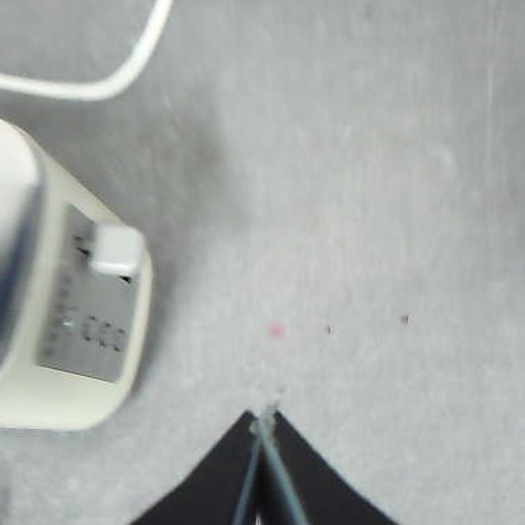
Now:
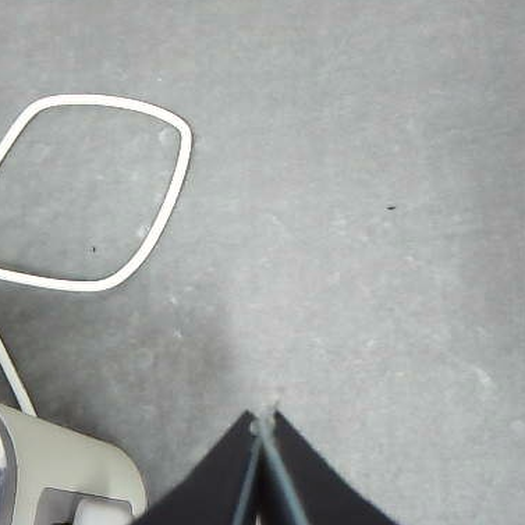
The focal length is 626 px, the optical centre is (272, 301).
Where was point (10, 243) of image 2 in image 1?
[12, 55]
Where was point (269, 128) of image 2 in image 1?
out of view
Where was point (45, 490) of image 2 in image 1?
[69, 202]
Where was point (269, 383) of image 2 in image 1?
[256, 174]
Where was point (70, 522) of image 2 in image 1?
[90, 240]
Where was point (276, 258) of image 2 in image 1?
[262, 64]
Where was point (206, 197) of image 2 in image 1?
[196, 8]
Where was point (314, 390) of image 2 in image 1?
[296, 179]
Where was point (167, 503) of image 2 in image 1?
on the gripper
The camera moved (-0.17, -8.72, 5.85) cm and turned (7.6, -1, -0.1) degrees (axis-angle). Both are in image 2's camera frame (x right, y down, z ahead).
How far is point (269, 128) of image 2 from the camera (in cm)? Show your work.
In image 1: out of view, so can't triangulate
Depth ≈ 49.1 cm
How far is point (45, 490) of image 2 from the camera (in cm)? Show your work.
In image 1: (69, 202)
Lens distortion: small
Without the rotation = (69, 202) rotated by (-7.6, 1, 0.1) degrees = (83, 286)
Parallax in y = 286 - 490 = -204 px
Pixels from centre = 286 - 301 = -15 px
Depth = (focal length * move down - pixels from centre * move ahead) / parallax = (626 * (-8.72) - (-15) * 5.85) / (-204) = (-5458.72 - (-87.75)) / (-204) = -5370.97 / (-204) = 26.3 cm
